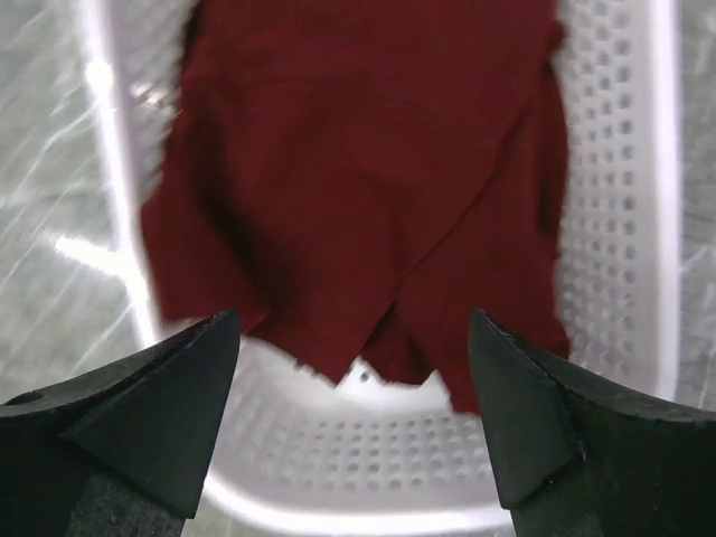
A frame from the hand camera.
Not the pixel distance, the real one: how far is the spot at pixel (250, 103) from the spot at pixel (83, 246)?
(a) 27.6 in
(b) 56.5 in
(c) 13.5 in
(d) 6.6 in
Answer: d
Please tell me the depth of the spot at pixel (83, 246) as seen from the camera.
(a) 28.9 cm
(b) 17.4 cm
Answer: a
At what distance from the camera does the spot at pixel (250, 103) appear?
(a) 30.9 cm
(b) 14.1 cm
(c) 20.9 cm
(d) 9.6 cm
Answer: c
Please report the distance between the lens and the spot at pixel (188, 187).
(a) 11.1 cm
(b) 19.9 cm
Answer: b
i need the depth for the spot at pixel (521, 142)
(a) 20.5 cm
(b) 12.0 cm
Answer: a
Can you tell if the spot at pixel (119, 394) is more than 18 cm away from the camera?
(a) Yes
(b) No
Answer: b
